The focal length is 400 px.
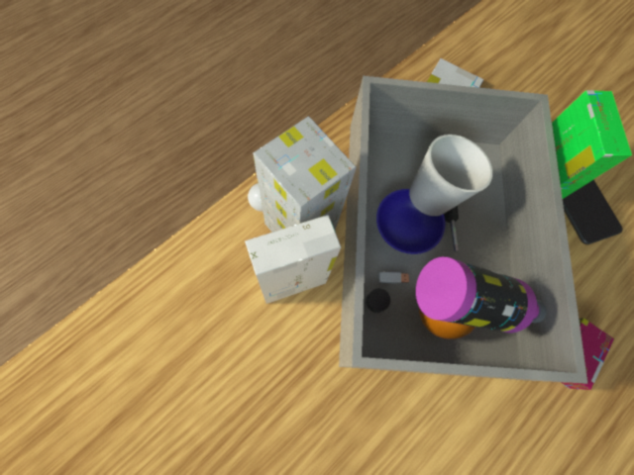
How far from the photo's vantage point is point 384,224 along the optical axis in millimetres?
599

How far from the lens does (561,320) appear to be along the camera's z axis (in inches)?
18.68

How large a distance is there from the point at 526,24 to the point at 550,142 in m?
0.368

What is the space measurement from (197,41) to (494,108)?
1.323 m

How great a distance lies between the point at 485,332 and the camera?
56.5 centimetres

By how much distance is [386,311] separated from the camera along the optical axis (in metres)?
0.565

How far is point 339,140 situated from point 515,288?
0.352 metres

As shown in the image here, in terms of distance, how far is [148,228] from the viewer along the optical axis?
1.290 metres

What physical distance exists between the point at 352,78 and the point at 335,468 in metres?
1.367

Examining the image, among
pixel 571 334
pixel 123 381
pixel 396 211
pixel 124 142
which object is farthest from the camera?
pixel 124 142

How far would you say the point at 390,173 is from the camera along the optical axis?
0.635m

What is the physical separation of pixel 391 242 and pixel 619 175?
1.370 ft

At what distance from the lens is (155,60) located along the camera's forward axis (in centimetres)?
149.3

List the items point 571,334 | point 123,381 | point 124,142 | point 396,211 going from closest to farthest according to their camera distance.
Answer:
point 571,334 < point 123,381 < point 396,211 < point 124,142

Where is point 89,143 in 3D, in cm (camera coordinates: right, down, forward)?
(-77.9, -32.1, 136.9)

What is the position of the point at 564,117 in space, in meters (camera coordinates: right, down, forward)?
(0.337, -0.164, 0.544)

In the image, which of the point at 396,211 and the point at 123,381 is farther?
the point at 396,211

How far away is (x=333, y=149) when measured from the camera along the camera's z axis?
40.8cm

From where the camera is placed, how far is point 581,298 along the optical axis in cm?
59.4

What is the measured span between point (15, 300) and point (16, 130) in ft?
1.957

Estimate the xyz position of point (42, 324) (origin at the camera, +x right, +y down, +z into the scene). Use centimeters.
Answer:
(-81.0, 25.5, 117.7)

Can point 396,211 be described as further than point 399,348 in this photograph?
Yes
